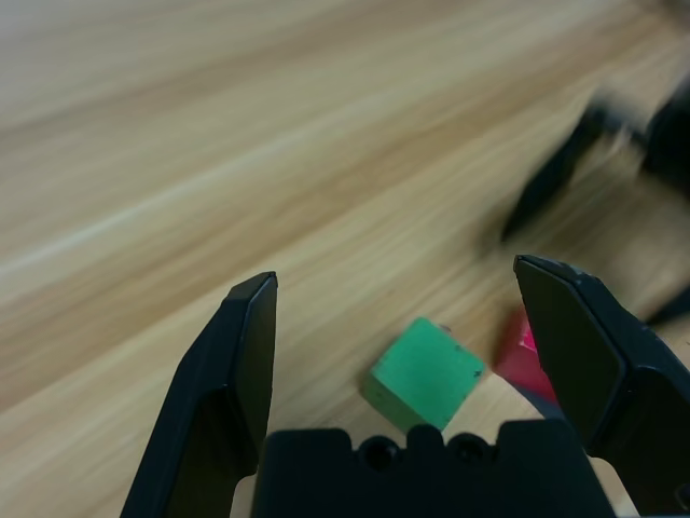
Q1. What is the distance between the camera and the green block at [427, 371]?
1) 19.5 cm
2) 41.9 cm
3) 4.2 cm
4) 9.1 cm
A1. 1

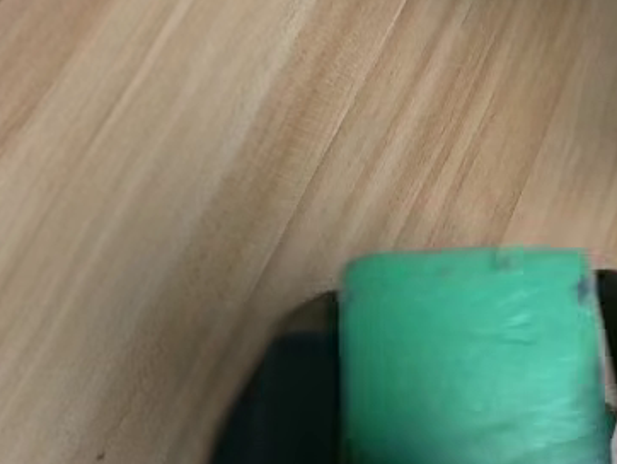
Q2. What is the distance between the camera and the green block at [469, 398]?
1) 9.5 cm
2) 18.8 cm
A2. 1

